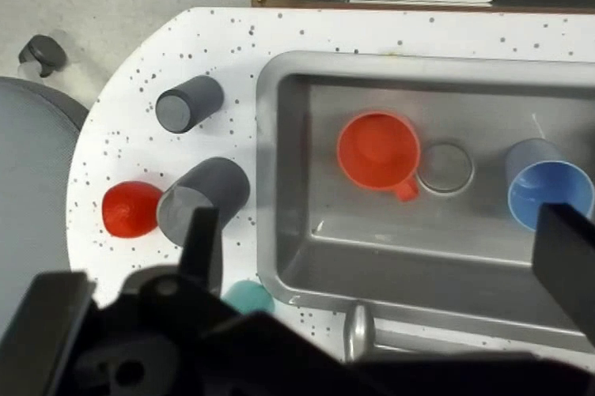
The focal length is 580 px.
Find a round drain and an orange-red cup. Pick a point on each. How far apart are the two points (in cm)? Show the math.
Round drain: pixel (443, 173), depth ~ 44.6 cm
Orange-red cup: pixel (380, 143), depth ~ 45.0 cm
Offset across the image ~ 5.3 cm
Depth offset = 45.0 - 44.6 = 0.4 cm
Distance = sqrt(offset across the image**2 + depth offset**2) = sqrt(5.3**2 + 0.4**2) = 5.3 cm
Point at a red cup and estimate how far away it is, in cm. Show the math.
Location: (134, 197)
Edge pixels: (125, 237), (134, 181)
Apparent span = sqrt((134 - 125)**2 + (237 - 181)**2) = 57 px
Actual span ~ 4.2 cm
Depth = focal length * actual span / apparent span = 580 * 4.2 / 57 = 42.7 cm
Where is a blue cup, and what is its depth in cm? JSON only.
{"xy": [548, 181], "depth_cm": 36.9}
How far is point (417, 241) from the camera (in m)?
0.469
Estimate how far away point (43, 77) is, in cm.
120.0
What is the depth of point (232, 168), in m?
0.407
